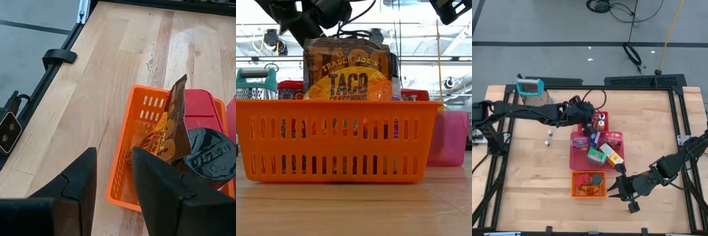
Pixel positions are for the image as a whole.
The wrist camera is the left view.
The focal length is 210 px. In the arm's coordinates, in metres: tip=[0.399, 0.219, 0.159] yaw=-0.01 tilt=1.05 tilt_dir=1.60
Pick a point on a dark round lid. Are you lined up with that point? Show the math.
Dark round lid: at (210, 157)
Spot straight below the gripper: (112, 227)
Gap right in the picture ≈ 0.071 m
Gap up in the picture ≈ 0.021 m
Picture right, in the arm's axes = (cos(yaw), sin(yaw)) = (cos(-0.01), sin(-0.01)) = (1.000, -0.010)
Picture up, in the arm's axes = (-sin(yaw), cos(yaw)) = (0.010, 1.000)
Move = gap right × picture right + gap up × picture up = 0.071 × (1.000, -0.010) + 0.021 × (0.010, 1.000) = (0.071, 0.020) m
Target = tip + move = (0.399, 0.219) + (0.071, 0.020) = (0.470, 0.239) m
Distance to move = √(0.071² + 0.020²) = 0.074 m
Lined up (within 0.02 m)? 0.074 ≥ 0.02, so no
